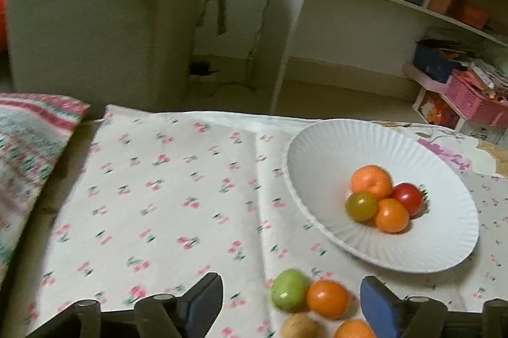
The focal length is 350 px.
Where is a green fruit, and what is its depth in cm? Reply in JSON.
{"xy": [289, 290], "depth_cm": 25.5}
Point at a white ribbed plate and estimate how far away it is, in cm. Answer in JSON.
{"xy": [425, 256], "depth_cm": 29.8}
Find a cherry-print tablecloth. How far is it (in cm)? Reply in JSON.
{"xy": [151, 209], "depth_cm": 30.1}
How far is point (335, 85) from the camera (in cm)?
138.0
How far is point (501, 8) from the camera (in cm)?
111.4
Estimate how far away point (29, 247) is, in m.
0.23
